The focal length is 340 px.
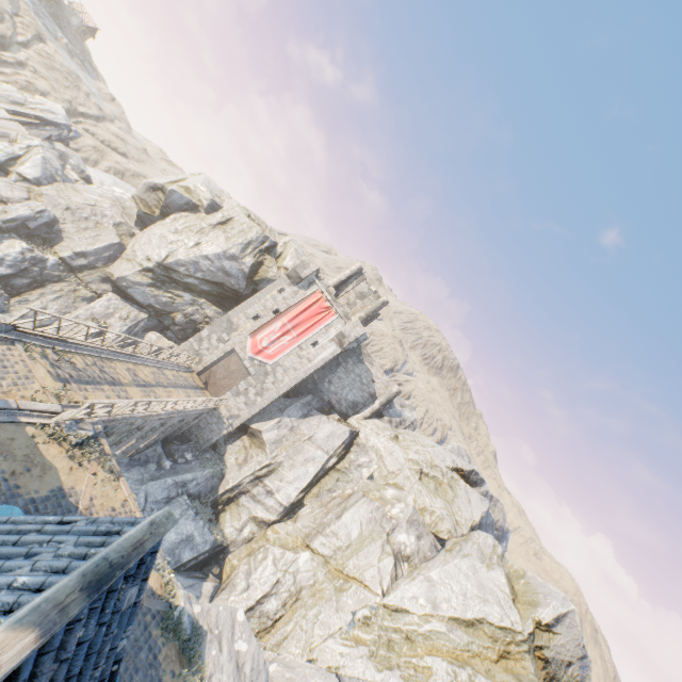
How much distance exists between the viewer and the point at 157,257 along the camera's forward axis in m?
31.2

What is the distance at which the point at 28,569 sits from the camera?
6.49ft

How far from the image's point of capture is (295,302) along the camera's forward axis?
32.0 metres

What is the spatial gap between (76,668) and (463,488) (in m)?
32.3

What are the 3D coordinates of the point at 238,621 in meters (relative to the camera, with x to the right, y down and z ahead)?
(-3.78, 10.32, 12.53)

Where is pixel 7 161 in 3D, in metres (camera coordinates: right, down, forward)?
(-29.14, -15.71, 29.84)

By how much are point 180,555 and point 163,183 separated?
35731 millimetres

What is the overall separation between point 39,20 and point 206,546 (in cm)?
8248

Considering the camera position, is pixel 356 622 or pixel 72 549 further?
pixel 356 622

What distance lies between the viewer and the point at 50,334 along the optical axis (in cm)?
1442

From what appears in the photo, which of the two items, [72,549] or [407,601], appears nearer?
[72,549]

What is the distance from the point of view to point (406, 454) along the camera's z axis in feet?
96.6

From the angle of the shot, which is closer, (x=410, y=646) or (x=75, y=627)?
(x=75, y=627)

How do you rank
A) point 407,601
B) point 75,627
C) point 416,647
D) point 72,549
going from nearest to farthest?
point 75,627
point 72,549
point 416,647
point 407,601

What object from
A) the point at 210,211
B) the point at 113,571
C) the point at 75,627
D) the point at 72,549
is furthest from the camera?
the point at 210,211

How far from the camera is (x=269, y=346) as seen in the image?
102 feet

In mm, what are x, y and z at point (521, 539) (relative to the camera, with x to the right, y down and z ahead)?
(35953, 39558, 67875)

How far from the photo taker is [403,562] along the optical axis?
21.2 metres

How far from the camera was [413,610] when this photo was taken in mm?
18172

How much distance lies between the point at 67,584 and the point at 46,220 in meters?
37.8

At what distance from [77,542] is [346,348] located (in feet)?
96.3

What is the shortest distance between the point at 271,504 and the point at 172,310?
1944 centimetres

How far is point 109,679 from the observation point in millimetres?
2555
